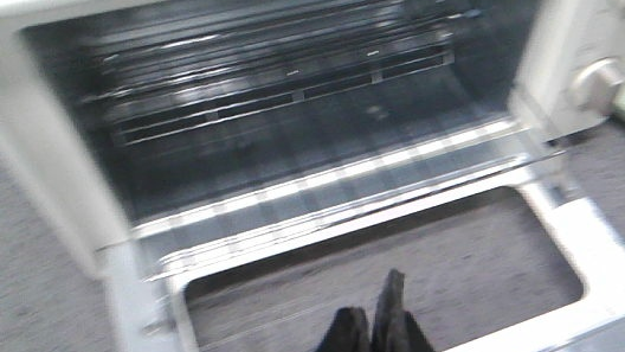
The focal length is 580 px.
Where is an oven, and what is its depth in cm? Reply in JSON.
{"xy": [240, 139], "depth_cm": 38.2}
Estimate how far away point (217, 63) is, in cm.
41.1
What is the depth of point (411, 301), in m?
0.360
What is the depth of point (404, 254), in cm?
38.0
